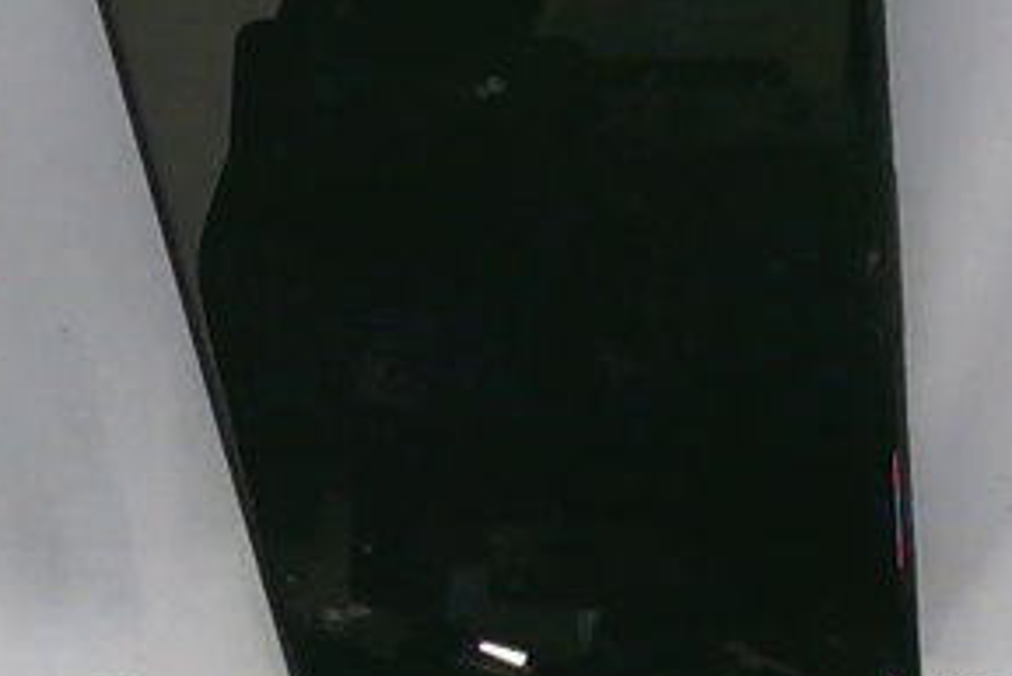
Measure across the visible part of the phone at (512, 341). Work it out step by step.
Physical size ~ 7.4 cm
Opposite edges: (206, 362), (898, 316)
Size in the image = sqrt((898 - 206)**2 + (362 - 316)**2) = 694 px
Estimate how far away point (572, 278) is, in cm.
14.2
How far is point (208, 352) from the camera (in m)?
0.148
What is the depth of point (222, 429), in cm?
15.3
